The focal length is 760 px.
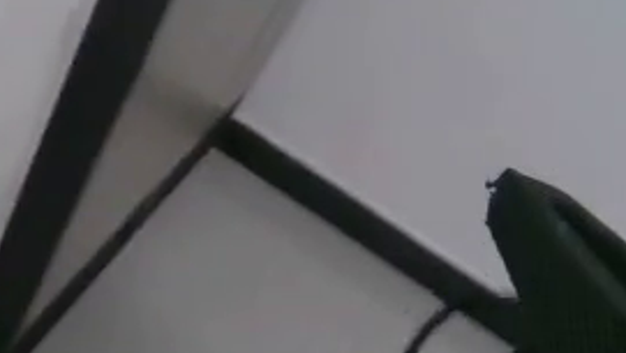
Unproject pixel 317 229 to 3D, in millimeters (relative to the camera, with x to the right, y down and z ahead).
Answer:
(0, 91, 1327)

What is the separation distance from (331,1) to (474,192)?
0.396 meters

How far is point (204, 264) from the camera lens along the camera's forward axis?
1.100m

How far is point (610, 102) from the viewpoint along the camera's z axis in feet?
4.046

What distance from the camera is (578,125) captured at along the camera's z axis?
1.254 m

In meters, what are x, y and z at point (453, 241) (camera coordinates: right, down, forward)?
(0.232, 0.113, 1.378)

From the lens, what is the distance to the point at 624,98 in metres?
1.226

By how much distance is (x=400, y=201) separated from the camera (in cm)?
136.7

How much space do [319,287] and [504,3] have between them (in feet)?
1.659

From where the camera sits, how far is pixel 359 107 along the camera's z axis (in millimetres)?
1308

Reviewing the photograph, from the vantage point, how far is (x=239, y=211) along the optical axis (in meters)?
1.238

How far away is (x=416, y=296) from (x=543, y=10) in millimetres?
498

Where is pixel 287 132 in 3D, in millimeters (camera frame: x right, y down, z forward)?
(-51, -76, 1318)

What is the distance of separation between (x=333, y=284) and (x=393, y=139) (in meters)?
0.269

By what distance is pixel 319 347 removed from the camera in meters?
1.119

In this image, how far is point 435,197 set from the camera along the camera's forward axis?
4.430ft
